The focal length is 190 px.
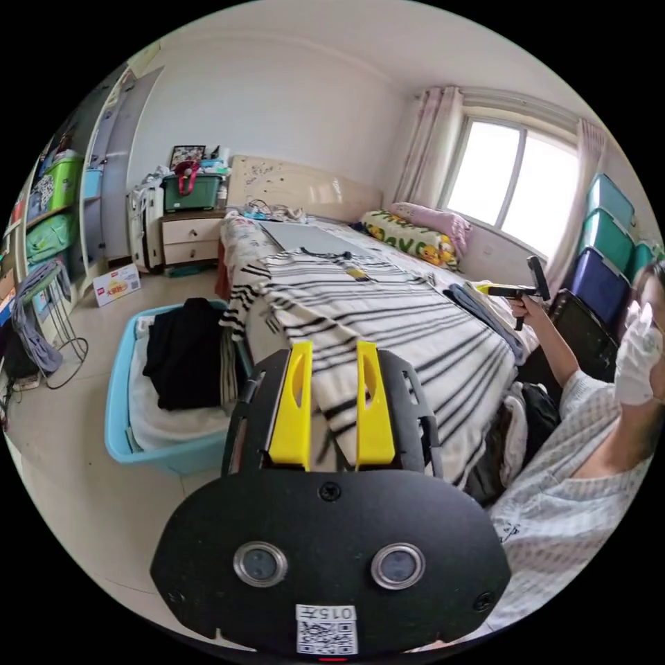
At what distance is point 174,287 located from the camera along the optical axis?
1.501 m

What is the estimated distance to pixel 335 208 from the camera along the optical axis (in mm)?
2761

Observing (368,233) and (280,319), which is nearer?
(280,319)

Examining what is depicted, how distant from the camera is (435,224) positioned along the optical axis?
185.8 cm

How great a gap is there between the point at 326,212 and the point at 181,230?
214.8 centimetres

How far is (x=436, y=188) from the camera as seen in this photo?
212.2 cm

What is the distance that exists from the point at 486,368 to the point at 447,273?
161.9cm

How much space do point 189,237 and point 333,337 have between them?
7.038 ft

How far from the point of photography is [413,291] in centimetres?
70.4

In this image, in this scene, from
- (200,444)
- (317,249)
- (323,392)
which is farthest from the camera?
(317,249)

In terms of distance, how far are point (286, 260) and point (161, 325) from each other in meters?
0.591

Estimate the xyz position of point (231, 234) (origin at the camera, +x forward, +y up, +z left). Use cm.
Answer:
(113.9, 73.6, 72.4)

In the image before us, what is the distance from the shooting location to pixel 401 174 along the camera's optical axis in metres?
2.400

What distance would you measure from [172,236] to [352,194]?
274.1cm

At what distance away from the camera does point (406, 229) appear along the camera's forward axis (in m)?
2.004

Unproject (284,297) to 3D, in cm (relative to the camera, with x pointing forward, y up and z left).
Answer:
(44.4, 9.9, 11.9)

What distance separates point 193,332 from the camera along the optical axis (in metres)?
0.601

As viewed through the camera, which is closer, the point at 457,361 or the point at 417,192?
the point at 457,361

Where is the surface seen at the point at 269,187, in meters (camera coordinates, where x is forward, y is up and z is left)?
(2.082, 2.064, 0.883)

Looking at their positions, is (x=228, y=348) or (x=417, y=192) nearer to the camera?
(x=228, y=348)

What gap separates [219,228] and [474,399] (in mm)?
2344

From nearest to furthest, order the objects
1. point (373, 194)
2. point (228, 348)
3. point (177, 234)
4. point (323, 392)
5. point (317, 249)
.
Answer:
point (323, 392) → point (228, 348) → point (317, 249) → point (177, 234) → point (373, 194)

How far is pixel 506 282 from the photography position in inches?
69.90
